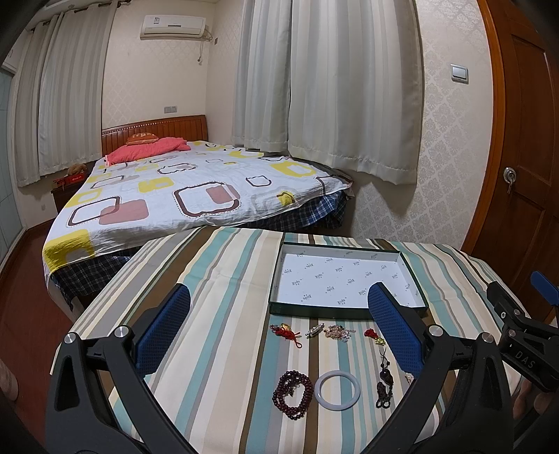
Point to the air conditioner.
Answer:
[173, 26]

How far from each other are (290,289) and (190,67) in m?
2.942

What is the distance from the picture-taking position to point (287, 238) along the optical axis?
0.660 meters

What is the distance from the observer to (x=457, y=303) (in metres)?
0.368

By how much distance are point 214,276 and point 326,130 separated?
3.180ft

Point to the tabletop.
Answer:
(216,279)

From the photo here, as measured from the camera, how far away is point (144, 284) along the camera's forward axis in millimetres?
410

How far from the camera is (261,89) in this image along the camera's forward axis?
134.7 centimetres

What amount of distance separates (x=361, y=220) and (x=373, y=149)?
42.8 centimetres

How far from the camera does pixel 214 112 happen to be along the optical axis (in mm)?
2315

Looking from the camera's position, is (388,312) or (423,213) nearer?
(388,312)

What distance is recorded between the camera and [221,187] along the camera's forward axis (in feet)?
2.940

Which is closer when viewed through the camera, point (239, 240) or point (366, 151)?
point (239, 240)

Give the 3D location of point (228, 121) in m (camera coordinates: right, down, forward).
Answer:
(-0.565, -1.146, 2.137)

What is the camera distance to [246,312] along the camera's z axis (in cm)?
37.8

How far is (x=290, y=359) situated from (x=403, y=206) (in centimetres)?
96.5

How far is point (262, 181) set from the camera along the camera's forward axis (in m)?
1.005

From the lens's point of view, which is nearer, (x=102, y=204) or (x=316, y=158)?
(x=102, y=204)

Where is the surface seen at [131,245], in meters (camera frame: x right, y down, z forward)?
(-0.474, 0.063, 0.568)
